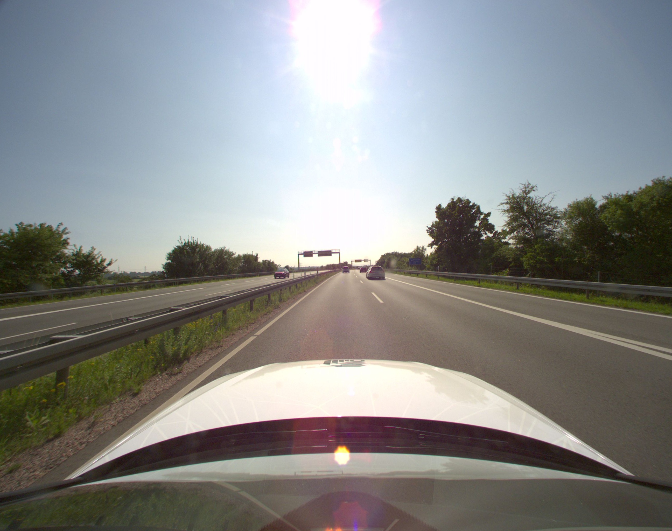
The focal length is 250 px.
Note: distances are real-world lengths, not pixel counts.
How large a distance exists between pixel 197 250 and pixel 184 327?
36.0 meters

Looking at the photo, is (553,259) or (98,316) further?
(553,259)

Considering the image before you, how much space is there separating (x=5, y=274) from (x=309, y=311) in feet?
72.5

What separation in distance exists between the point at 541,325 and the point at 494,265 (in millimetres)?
17373

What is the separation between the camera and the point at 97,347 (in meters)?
3.13

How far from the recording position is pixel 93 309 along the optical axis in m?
11.5

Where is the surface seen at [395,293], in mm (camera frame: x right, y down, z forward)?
(2995, 1564, 13747)

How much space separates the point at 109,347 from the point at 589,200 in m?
19.0

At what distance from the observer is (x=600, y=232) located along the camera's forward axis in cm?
1233

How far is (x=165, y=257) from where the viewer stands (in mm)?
35088

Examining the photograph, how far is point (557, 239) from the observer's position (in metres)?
16.2

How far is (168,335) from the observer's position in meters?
5.20

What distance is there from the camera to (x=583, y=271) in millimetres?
13358

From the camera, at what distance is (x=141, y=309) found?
11.3 meters

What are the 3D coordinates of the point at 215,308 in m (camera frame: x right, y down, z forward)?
(-2.97, 1.04, 5.96)

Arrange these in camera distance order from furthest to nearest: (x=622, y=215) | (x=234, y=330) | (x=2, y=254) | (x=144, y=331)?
(x=2, y=254), (x=622, y=215), (x=234, y=330), (x=144, y=331)

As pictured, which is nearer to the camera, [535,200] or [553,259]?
[553,259]

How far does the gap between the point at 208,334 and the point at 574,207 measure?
1742 cm

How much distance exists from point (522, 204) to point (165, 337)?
830 inches

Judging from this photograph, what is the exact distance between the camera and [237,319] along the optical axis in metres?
6.92

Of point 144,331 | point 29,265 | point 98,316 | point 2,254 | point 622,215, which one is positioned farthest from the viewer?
point 29,265

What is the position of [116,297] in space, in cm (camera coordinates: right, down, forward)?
(-1455, 217, 1632)

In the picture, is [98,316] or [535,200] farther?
[535,200]
